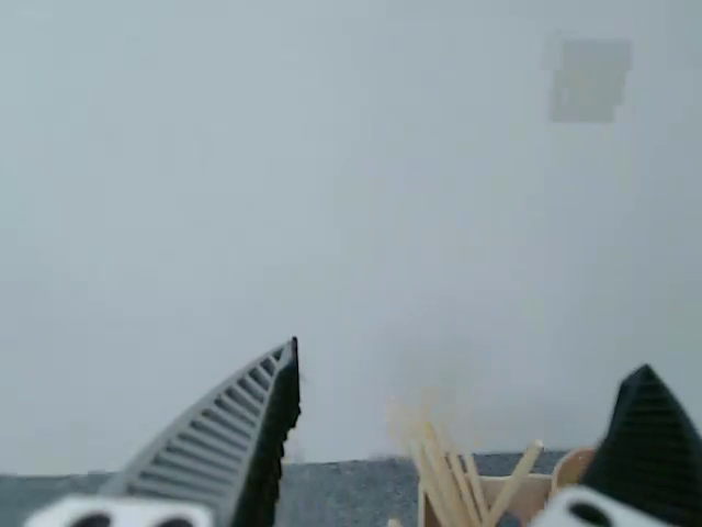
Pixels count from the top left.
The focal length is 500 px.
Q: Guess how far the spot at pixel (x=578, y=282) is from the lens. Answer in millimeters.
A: It's roughly 380 millimeters from the lens.
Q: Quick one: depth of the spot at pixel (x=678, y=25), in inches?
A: Approximately 11.4 inches.
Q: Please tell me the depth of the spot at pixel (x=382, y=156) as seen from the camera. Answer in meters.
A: The spot at pixel (x=382, y=156) sits about 0.339 meters away.
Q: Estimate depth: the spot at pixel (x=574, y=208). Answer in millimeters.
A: 353 millimeters.
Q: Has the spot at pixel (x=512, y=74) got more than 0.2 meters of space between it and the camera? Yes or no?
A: yes
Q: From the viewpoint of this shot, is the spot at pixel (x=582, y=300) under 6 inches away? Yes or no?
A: no
